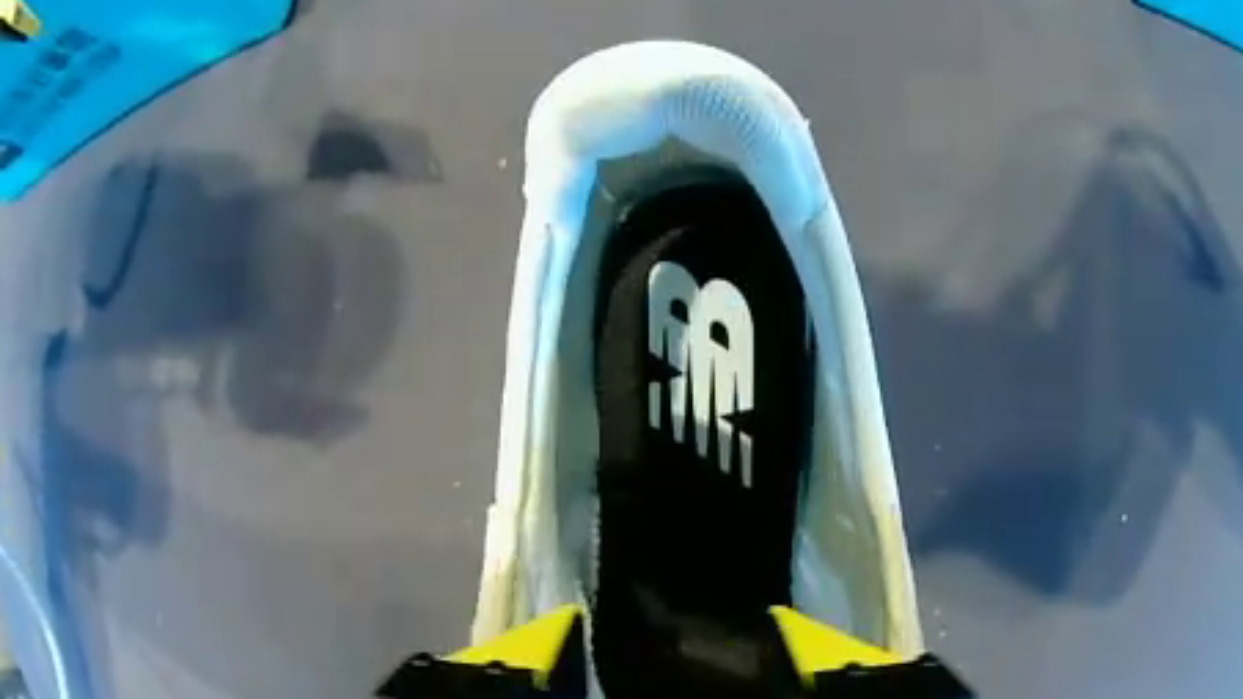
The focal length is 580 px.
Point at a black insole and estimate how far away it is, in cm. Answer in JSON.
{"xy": [702, 320], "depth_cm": 14.9}
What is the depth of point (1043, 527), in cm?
19.4
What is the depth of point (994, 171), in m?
0.181
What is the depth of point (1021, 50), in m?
0.174
